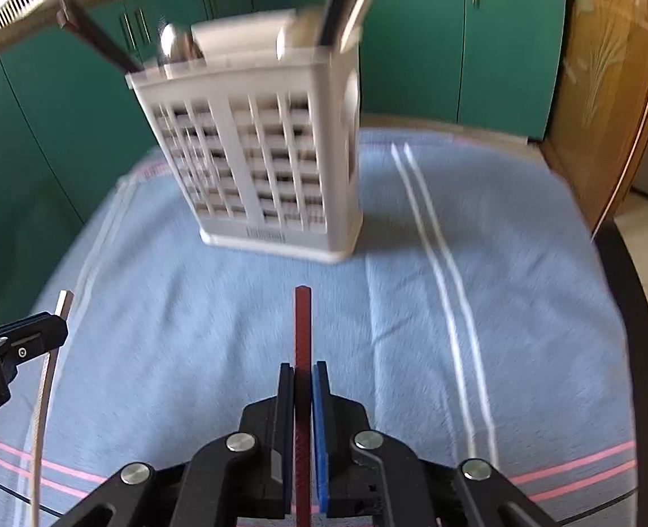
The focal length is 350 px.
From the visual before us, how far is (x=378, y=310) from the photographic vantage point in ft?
0.782

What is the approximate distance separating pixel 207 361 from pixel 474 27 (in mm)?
1459

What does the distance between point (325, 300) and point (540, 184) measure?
10.44 inches

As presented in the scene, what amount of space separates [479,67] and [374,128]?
54.0 cm

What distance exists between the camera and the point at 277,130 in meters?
0.193

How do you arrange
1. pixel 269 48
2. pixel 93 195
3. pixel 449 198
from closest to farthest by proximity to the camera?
1. pixel 269 48
2. pixel 449 198
3. pixel 93 195

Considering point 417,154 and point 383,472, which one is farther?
point 417,154

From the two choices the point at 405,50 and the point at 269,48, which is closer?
the point at 269,48

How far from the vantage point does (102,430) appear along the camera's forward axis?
184 mm

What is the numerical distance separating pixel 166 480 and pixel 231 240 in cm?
24.2

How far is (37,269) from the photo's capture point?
1.676 ft

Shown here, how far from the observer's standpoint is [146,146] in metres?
0.789

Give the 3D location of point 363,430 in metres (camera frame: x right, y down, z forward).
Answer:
(0.011, 0.044, 0.085)

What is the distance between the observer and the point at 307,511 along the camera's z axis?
9.6 cm

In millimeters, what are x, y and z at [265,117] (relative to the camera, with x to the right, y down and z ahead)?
(-33, -85, 187)

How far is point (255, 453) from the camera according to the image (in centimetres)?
7.0

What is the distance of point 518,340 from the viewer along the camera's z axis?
210 mm

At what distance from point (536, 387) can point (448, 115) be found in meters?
1.458

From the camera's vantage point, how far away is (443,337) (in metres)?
0.220

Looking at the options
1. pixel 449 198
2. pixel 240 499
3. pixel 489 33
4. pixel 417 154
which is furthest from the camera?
pixel 489 33

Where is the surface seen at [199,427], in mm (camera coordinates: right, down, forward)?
(-77, 101, 189)

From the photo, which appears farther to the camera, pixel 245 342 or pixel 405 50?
pixel 405 50

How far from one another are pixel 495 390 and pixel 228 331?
0.185 metres
